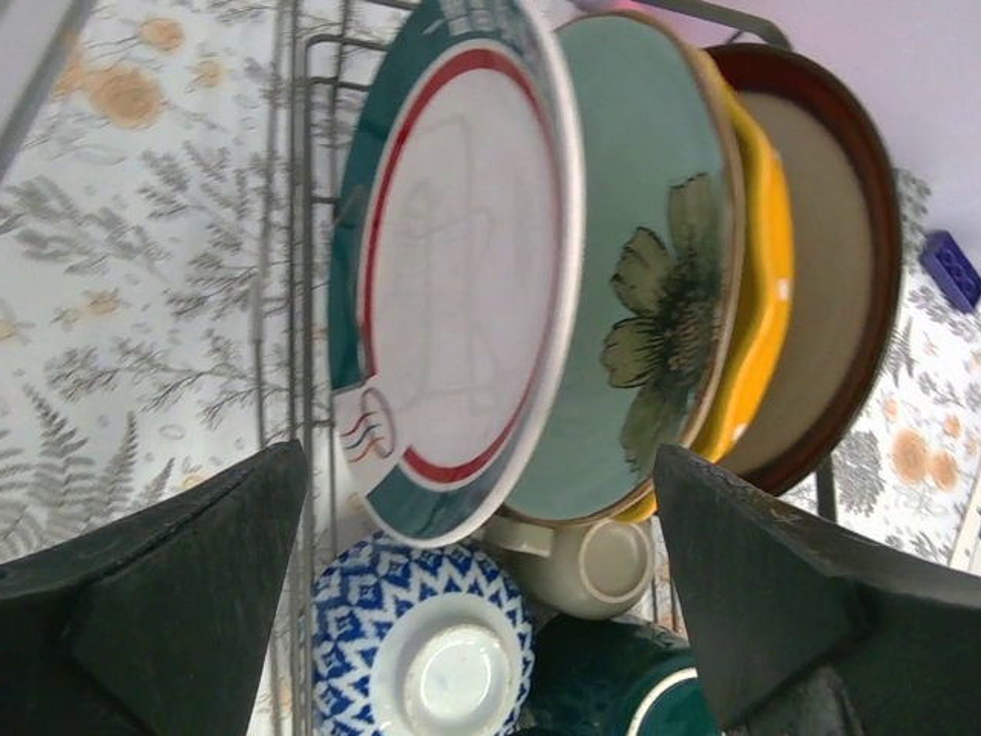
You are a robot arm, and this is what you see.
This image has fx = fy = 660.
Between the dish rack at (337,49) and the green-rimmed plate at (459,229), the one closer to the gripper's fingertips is the green-rimmed plate.
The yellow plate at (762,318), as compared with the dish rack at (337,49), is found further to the right in the image.
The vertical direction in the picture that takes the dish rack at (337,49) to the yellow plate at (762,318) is down.
